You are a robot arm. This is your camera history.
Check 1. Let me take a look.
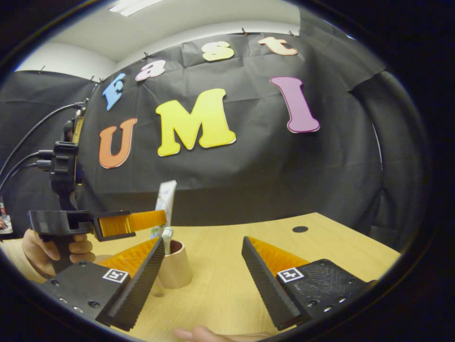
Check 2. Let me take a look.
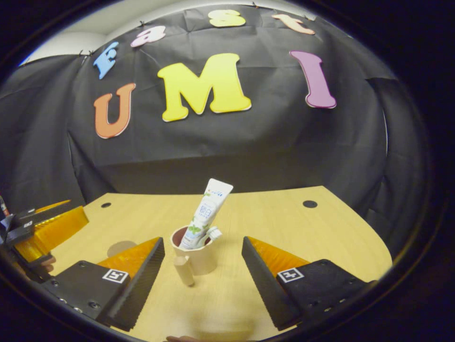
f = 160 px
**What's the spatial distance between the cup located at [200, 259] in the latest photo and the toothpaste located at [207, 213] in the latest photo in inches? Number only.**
3.3

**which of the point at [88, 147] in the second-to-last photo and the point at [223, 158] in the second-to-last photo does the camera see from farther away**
point at [88, 147] in the second-to-last photo

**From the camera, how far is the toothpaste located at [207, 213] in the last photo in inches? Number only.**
9.0

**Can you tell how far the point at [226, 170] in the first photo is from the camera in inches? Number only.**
21.8

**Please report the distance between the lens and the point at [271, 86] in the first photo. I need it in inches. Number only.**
21.6

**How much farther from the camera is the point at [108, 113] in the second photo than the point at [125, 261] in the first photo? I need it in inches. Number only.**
19.3

